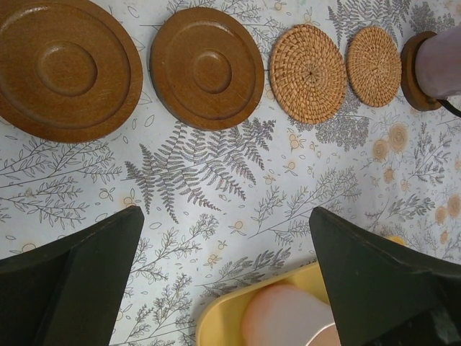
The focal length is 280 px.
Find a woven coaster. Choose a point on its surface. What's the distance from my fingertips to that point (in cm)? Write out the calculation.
Where the fingertips would meet: pixel (225, 212), depth: about 14.9 cm
Woven coaster: pixel (307, 70), depth: about 30.5 cm
Ahead = object depth - fingertip depth = 30.5 - 14.9 = 15.6 cm
Right of the fingertips: about 8.6 cm
Down from the fingertips: about -13.5 cm
Distance = sqrt(ahead^2 + right^2 + down^2) = sqrt(15.6^2 + 8.6^2 + (-13.5)^2) = 22.4 cm
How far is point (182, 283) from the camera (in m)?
0.261
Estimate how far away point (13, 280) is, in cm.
6.2
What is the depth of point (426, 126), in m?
0.410
